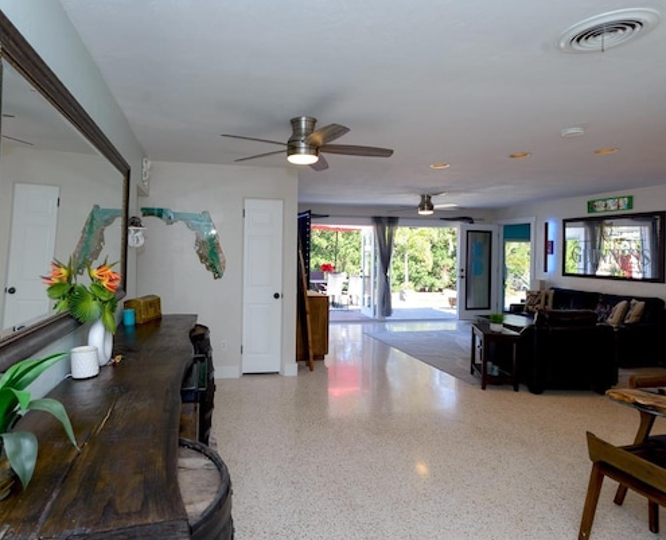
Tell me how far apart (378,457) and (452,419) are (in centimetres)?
102

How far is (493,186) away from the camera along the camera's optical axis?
6.65 m

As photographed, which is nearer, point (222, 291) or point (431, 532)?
point (431, 532)

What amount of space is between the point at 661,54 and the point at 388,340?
20.1 feet

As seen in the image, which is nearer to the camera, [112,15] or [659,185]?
[112,15]

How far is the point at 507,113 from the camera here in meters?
3.15

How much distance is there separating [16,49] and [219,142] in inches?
113

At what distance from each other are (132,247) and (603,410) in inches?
172

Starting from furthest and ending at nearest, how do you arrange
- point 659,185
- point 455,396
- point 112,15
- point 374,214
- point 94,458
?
point 374,214, point 659,185, point 455,396, point 112,15, point 94,458

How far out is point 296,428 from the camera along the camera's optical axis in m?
3.84

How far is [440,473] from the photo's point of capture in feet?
9.96

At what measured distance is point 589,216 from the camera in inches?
295

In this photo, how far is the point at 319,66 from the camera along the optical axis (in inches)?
96.2

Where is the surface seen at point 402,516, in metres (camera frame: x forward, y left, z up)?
(2.54, -0.38, -1.30)

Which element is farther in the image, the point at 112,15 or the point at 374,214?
the point at 374,214

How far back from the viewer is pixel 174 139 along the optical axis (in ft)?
13.6

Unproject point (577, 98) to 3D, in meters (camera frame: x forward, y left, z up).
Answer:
(2.80, -1.51, 1.06)

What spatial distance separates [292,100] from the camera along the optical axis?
2.98m

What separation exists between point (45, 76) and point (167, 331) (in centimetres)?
194

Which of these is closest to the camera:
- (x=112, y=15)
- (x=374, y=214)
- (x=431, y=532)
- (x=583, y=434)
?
(x=112, y=15)

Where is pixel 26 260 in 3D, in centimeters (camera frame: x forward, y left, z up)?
(159, 98, 3)

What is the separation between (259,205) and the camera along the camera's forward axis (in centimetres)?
538

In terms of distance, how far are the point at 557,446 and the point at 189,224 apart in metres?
4.08
